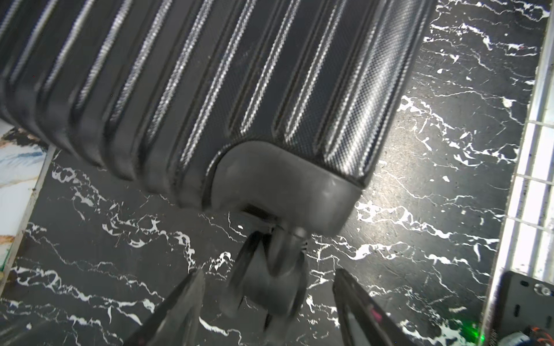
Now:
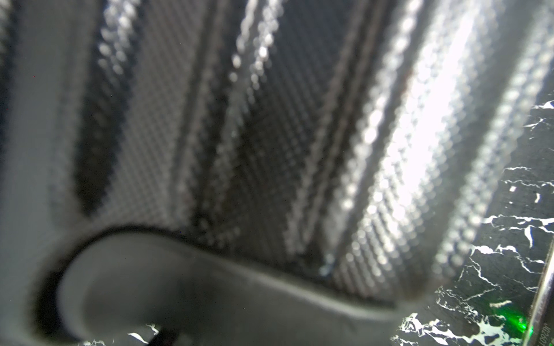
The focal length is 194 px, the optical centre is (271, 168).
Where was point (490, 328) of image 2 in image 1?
[450, 332]
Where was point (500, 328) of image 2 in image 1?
[458, 332]
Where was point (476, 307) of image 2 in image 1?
[438, 310]
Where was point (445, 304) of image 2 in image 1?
[413, 306]
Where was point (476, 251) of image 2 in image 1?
[437, 261]
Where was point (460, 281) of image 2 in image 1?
[425, 286]
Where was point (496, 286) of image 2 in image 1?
[454, 293]
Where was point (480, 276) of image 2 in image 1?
[441, 283]
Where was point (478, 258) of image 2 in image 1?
[439, 267]
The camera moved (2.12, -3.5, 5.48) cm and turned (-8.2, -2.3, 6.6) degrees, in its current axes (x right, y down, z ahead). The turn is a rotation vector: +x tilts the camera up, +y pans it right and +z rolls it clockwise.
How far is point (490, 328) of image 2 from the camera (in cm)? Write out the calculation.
Same point in image 1: (450, 332)
Lens distortion: small, but non-square pixels can throw off triangulation
Estimated depth ~ 22.9 cm
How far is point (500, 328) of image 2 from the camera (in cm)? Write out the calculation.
Same point in image 1: (458, 332)
Lens distortion: small, but non-square pixels can throw off triangulation
Estimated depth ~ 22.8 cm
